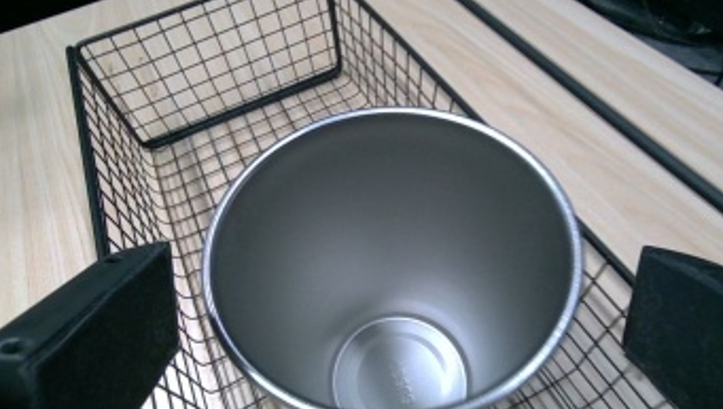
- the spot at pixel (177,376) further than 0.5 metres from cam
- No
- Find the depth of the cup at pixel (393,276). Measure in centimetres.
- 18.6 centimetres
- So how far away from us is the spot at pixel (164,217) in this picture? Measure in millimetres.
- 266 millimetres
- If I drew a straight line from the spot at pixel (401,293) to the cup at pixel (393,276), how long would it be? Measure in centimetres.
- 1.2 centimetres
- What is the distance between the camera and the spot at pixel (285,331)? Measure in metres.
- 0.146 metres
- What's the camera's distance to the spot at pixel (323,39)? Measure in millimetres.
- 357 millimetres
